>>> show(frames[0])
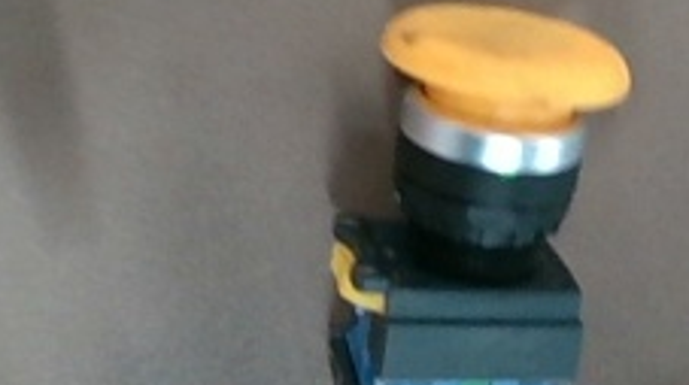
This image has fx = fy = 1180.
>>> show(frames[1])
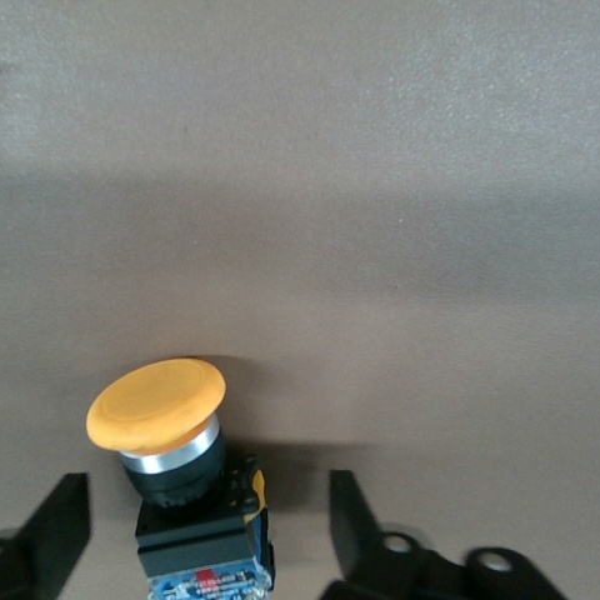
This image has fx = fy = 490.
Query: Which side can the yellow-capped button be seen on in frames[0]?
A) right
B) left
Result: A)
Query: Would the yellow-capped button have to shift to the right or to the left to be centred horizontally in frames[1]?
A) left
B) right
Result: B)
